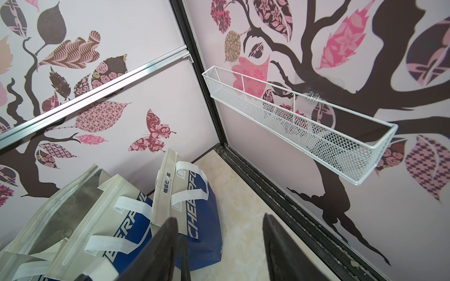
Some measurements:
What about the bag at (185, 197), within 20 cm of the jaw tips?
No
Up or down from the gripper's aim in the wrist cam: how far to the white handle at (99, 243)? Answer in a sentence.
In the wrist camera image, the vertical offset of the white handle at (99, 243) from the gripper's pointing line is 26 cm down.
If the gripper moves 10 cm in the direction it points, is it still short of the white handle at (99, 243), or not?
Yes
